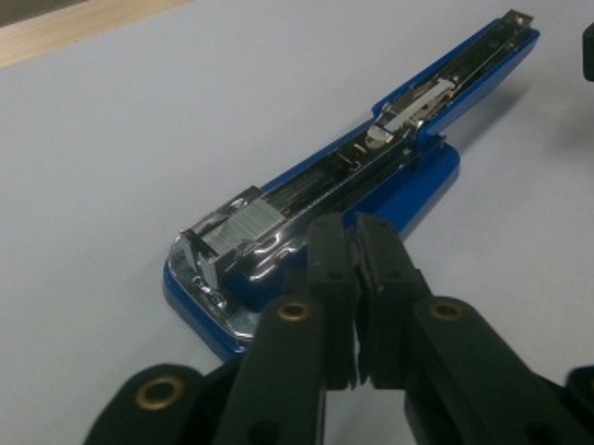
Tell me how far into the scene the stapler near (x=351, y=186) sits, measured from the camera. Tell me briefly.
Depth: 14.6 centimetres.
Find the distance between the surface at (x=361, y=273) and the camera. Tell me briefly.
Close to 8.8 centimetres.
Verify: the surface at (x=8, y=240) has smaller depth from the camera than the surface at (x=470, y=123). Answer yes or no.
Yes
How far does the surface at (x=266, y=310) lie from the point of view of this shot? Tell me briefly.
Around 7.4 centimetres.
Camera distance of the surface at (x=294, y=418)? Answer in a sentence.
It's 5.1 centimetres away.
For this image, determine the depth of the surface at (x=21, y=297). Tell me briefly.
Looks like 14.4 centimetres.
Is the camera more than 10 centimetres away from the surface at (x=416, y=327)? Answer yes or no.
No
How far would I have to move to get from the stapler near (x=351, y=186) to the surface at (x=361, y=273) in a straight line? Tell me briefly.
approx 6.3 centimetres
